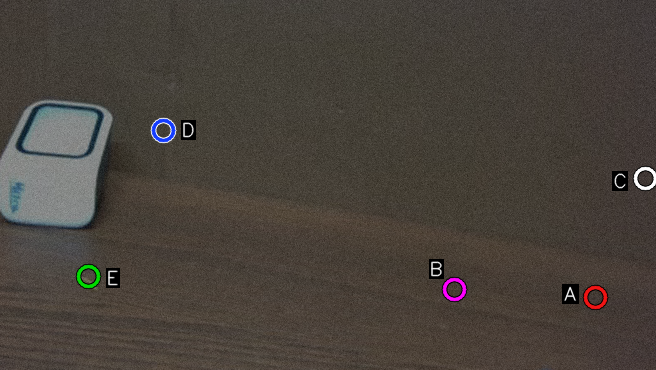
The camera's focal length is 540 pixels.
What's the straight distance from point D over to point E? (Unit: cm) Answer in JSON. {"value_cm": 23.8}
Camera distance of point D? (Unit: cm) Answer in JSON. {"value_cm": 61.5}
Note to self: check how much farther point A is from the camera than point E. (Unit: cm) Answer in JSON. {"value_cm": 13.9}
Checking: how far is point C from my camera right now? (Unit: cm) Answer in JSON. {"value_cm": 63.1}
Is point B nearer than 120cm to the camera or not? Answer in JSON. {"value": true}
